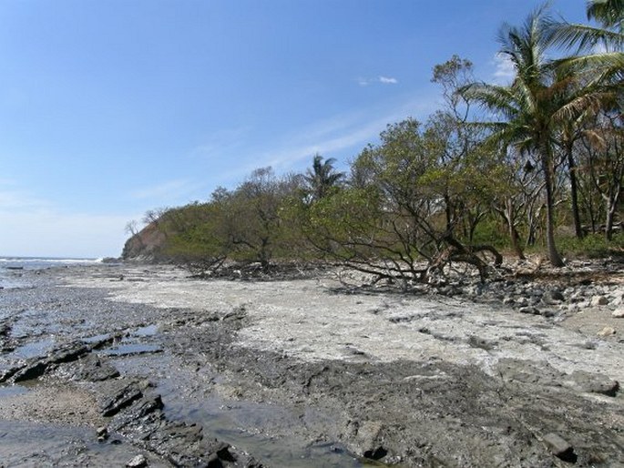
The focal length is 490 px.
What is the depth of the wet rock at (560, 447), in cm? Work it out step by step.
Opposite edges: (544, 435), (576, 461)
Physical span ≈ 36.8 cm
Apparent span = √((576 − 544)² + (461 − 435)²) = 41 px
Distance = focal length × physical span / apparent span = 490 × 36.8 / 41 = 439.8 cm
